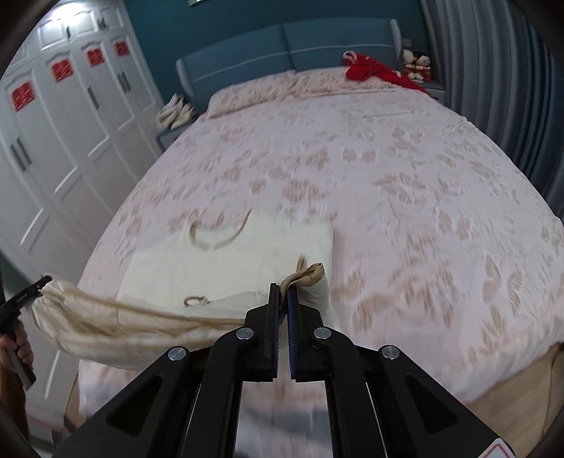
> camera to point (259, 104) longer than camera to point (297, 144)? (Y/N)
Y
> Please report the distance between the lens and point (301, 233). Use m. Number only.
0.440
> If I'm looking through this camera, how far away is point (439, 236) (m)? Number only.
0.375
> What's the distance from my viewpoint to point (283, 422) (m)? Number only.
0.239
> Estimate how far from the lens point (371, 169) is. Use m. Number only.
0.567
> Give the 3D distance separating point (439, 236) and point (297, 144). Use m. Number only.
0.581
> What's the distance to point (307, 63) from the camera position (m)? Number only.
1.344
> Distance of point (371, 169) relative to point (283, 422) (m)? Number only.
0.624
